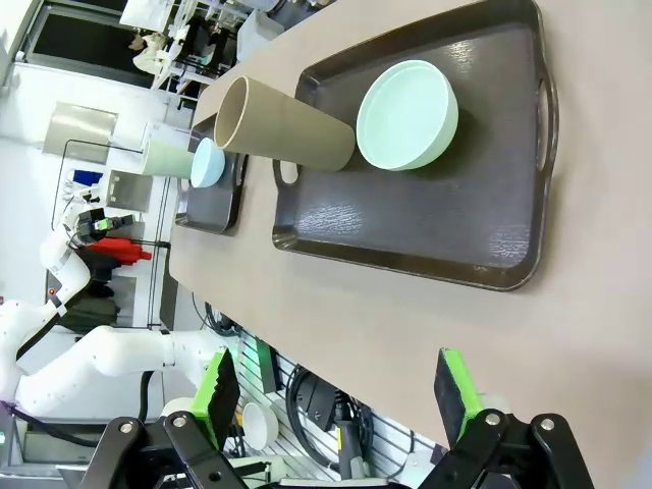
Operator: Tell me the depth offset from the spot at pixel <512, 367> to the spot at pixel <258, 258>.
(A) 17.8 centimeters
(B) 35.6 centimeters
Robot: (B)
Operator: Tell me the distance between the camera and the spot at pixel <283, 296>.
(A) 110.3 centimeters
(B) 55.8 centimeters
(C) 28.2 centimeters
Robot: (B)
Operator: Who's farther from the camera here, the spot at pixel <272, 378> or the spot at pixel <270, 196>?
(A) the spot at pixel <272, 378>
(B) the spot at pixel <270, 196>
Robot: (A)
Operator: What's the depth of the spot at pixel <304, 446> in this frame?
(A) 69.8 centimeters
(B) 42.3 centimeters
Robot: (A)
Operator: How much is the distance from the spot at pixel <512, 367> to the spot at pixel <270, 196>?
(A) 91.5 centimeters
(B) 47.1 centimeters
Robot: (B)
